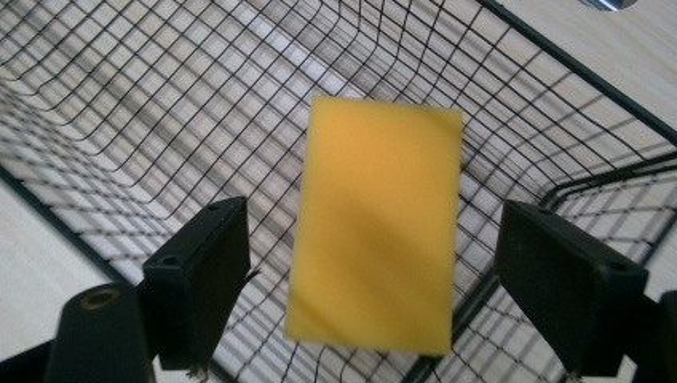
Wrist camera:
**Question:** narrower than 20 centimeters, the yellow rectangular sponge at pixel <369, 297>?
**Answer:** yes

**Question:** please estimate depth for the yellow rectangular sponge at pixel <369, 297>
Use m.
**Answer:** Depth: 0.145 meters.

